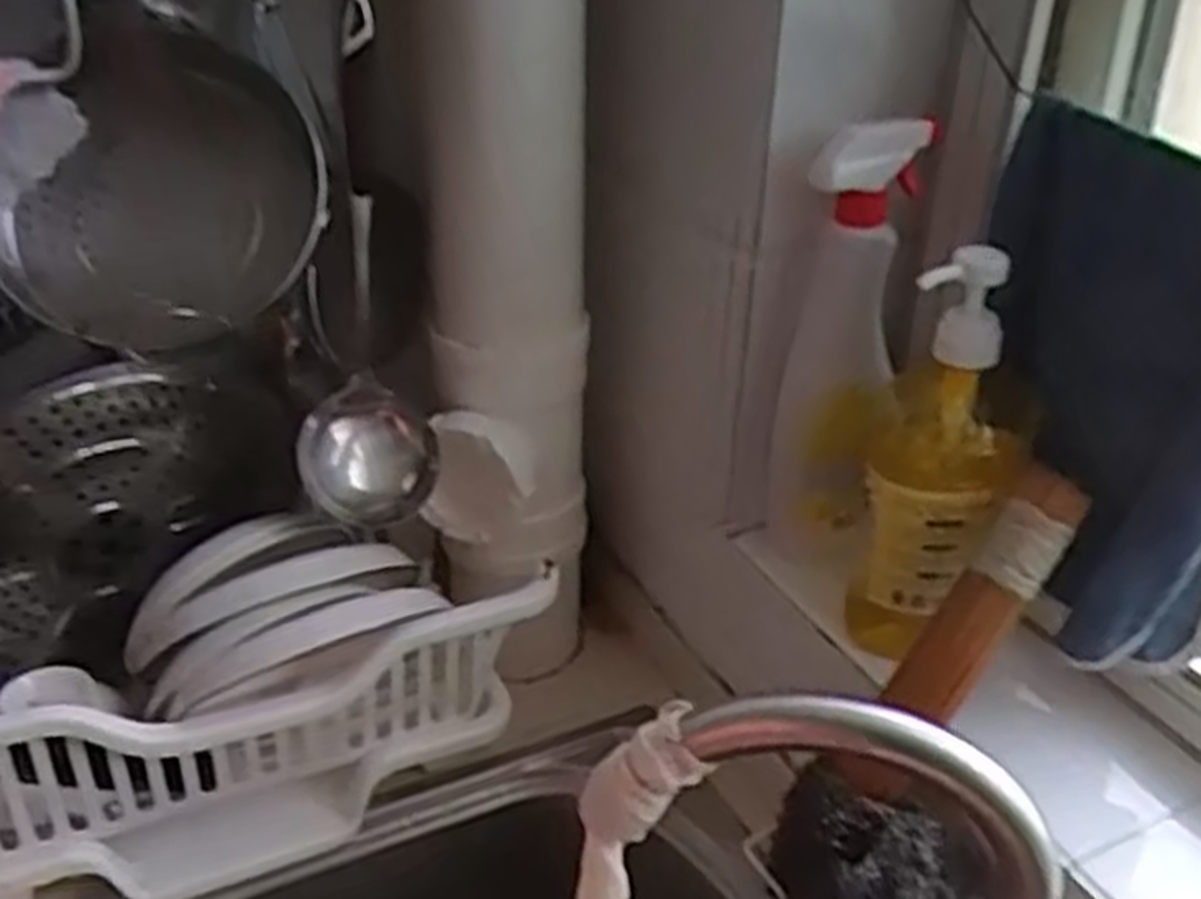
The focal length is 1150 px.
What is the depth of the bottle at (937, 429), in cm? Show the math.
Endpoints: (1006, 253), (879, 657)
True span ≈ 25.3 cm
Span in pixels = √((1006 − 879)² + (657 − 253)²) = 423 px
Distance from the camera = focal length × true span / span in pixels = 1150 × 25.3 / 423 = 68.8 cm
